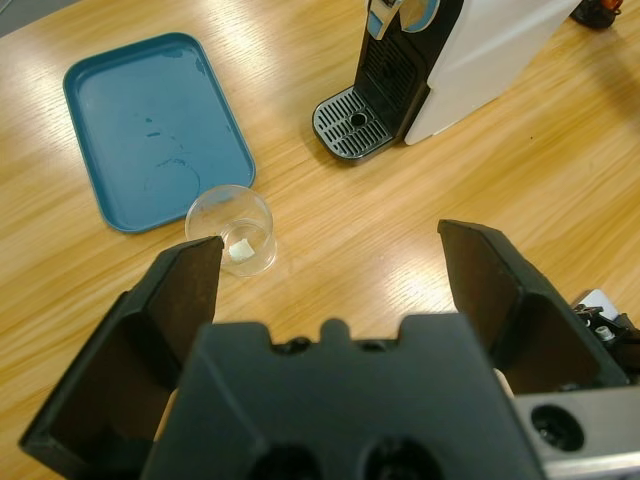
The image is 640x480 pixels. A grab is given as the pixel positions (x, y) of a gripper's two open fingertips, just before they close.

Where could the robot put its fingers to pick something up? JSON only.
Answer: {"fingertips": [[74, 156], [97, 148]]}

